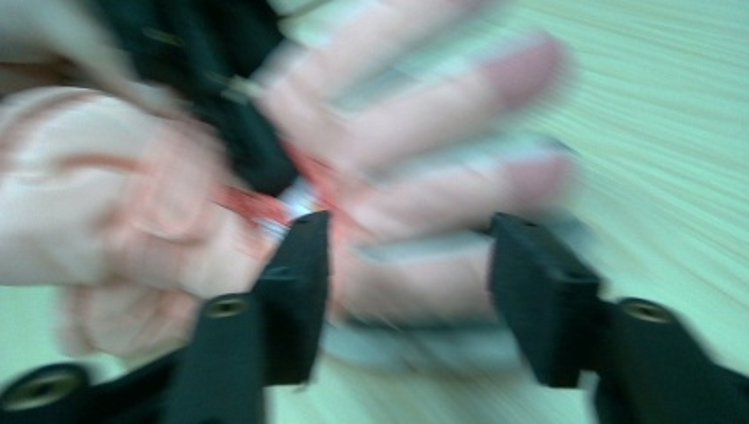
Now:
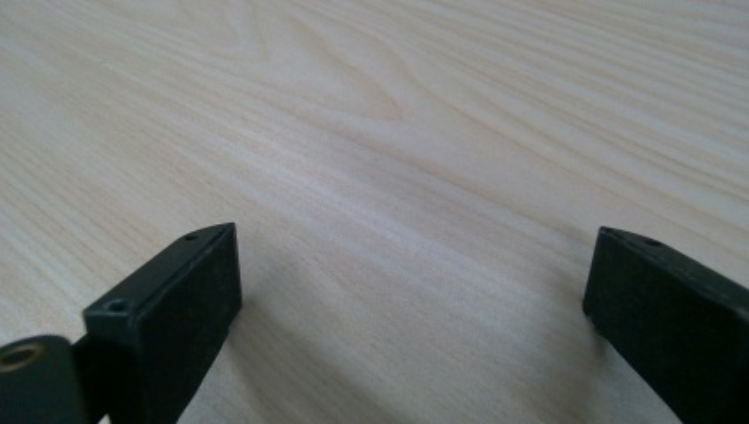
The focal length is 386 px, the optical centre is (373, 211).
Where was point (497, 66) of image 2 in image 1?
[726, 233]
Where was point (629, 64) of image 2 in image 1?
out of view
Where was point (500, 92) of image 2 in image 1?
[732, 260]
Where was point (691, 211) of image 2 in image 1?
out of view
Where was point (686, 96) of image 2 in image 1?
out of view
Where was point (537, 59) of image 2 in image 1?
out of view
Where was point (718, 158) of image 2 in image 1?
out of view
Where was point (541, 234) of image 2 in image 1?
out of view
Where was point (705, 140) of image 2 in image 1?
out of view
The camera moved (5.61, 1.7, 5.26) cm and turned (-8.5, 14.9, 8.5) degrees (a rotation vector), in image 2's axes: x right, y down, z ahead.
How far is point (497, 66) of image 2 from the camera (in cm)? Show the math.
Match in image 1: (726, 233)
Lens distortion: small
Corrected for the turn = (726, 233) rotated by (8.5, -14.9, -8.5) degrees = (573, 139)
Disparity in x = 573 - 497 = 76 px
Pixels from centre = 573 - 373 = 200 px
Depth = (focal length * move right - pixels from centre * move ahead) / disparity = (386 * 5.61 - 200 * 5.26) / 76 = (2165.46 - 1052) / 76 = 1113.46 / 76 = 14.7 cm
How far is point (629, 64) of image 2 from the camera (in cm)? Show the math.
Match in image 1: out of view, so can't triangulate
Depth by eye: about 14.0 cm
